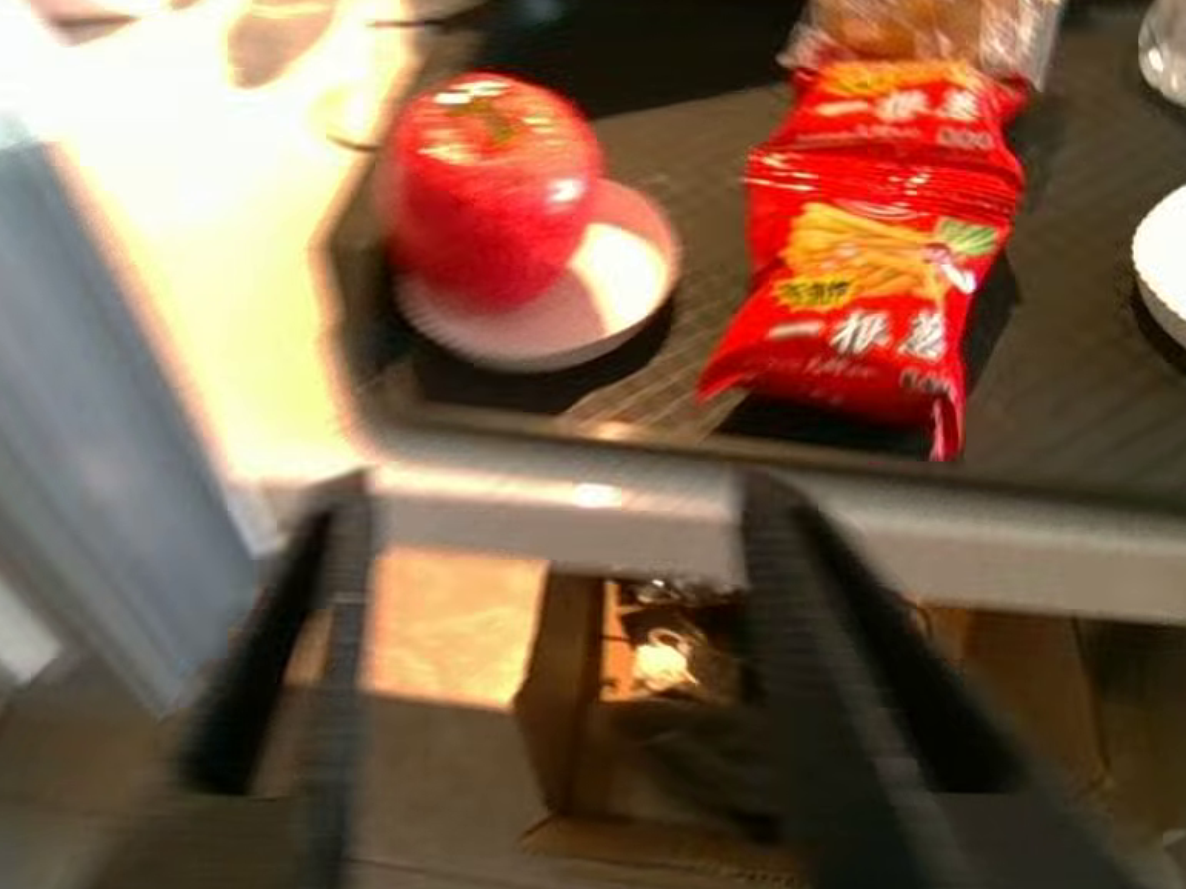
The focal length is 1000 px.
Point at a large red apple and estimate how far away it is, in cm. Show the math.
Location: (497, 159)
Endpoints: (460, 304), (513, 78)
Span in pixels = sqrt((513 - 460)^2 + (304 - 78)^2) = 232 px
Real span: about 8.6 cm
Distance = focal length * real span / span in pixels = 1000 * 8.6 / 232 = 37.1 cm
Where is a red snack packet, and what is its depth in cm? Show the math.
Location: (886, 171)
Endpoints: (750, 214), (986, 271)
Span in pixels = sqrt((986 - 750)^2 + (271 - 214)^2) = 243 px
Real span: about 8.5 cm
Distance = focal length * real span / span in pixels = 1000 * 8.5 / 243 = 35.0 cm
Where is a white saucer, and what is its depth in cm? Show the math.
Location: (573, 325)
Endpoints: (440, 344), (672, 235)
Span in pixels = sqrt((672 - 440)^2 + (344 - 235)^2) = 256 px
Real span: about 10.3 cm
Distance = focal length * real span / span in pixels = 1000 * 10.3 / 256 = 40.2 cm
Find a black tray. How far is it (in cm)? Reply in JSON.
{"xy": [1106, 420], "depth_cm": 33.1}
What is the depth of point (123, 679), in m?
0.337
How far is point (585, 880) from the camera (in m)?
1.086
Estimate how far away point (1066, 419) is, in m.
0.334
